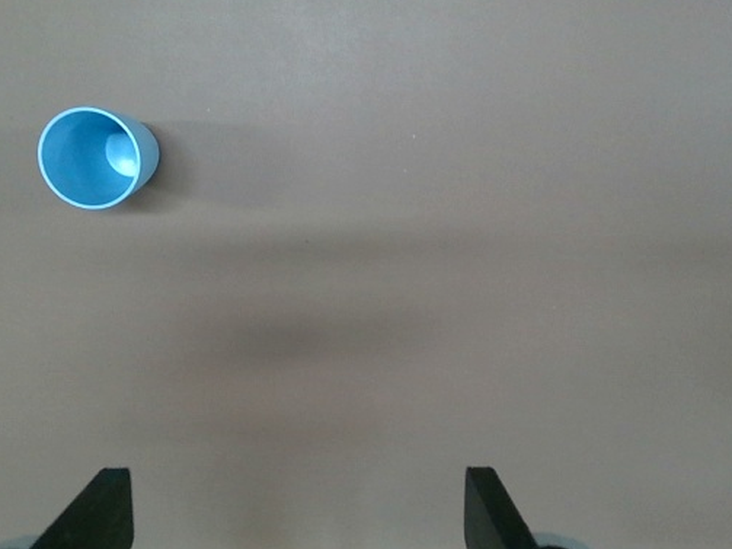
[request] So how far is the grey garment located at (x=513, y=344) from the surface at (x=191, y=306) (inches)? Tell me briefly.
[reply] I can't tell, because I don't see any grey garment.
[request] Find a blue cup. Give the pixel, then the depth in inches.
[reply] (x=96, y=158), 19.7 inches
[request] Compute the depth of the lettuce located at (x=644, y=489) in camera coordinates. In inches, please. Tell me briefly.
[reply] The camera can't see the lettuce from here.
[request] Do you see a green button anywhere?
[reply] No.
